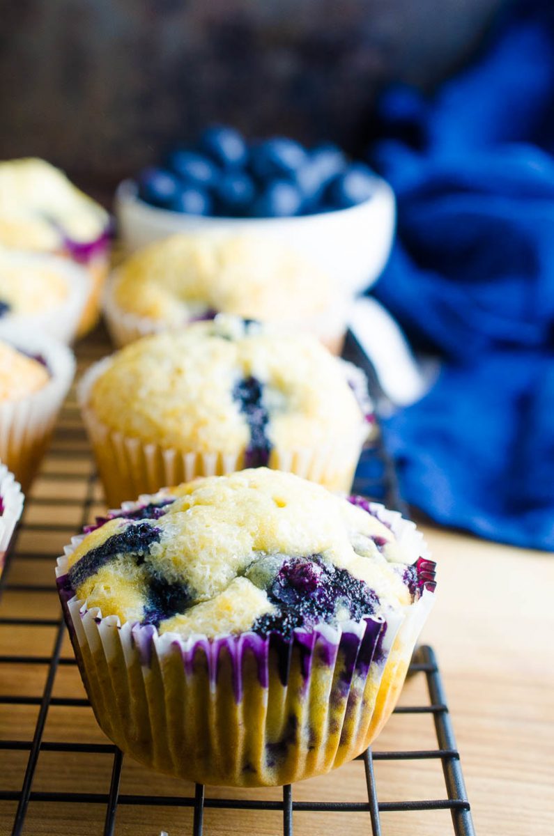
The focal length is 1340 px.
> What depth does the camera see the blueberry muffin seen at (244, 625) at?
25.2 centimeters
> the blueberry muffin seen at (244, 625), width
7.0 centimeters
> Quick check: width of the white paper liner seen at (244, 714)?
6.0 centimeters
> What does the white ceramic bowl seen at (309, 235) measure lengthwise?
9.9 centimeters
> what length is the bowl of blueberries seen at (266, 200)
9.7 centimeters
